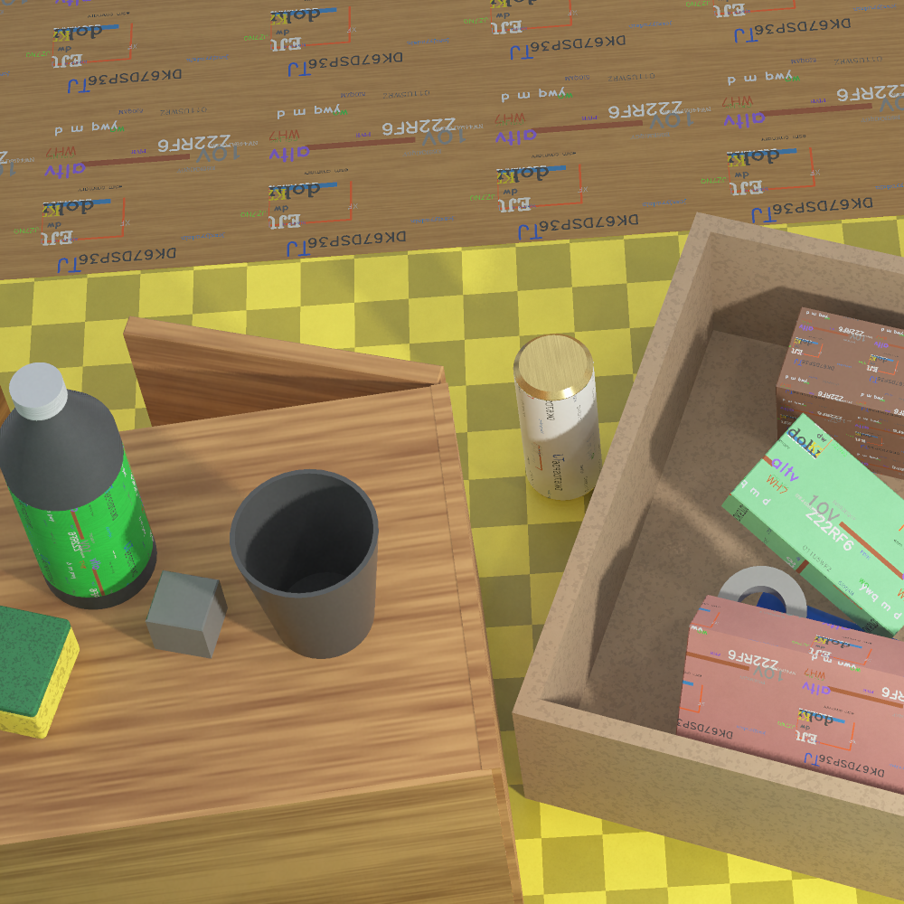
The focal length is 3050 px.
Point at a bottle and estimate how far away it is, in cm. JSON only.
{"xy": [75, 492], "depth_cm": 171.0}
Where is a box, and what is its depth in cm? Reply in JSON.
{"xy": [829, 523], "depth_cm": 193.4}
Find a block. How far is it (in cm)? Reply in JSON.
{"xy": [186, 614], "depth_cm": 177.0}
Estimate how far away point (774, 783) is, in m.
1.84
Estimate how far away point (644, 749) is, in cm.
186.7
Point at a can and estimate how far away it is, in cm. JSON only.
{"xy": [558, 416], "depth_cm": 201.1}
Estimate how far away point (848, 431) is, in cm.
205.2
